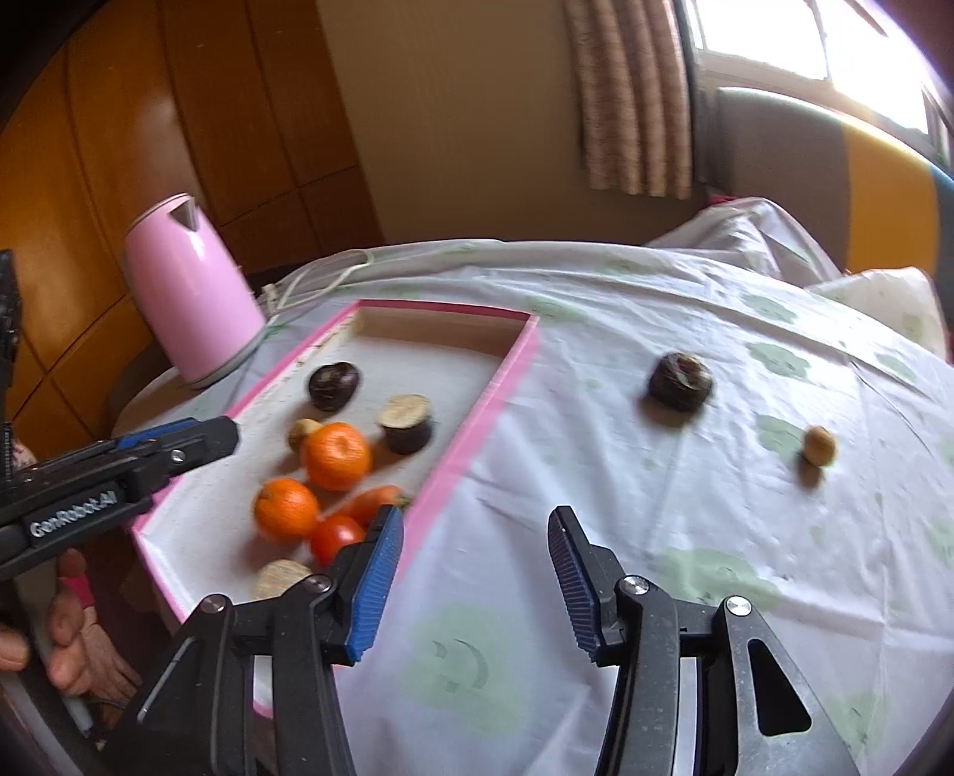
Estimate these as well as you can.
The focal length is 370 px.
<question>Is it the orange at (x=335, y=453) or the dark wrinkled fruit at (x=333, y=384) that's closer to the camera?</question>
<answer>orange</answer>
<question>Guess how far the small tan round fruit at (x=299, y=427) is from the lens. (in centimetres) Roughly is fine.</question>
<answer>22</answer>
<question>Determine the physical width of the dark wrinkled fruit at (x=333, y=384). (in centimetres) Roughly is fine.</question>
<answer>4</answer>
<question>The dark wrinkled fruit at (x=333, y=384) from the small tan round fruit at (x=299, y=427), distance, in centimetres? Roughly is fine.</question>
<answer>5</answer>
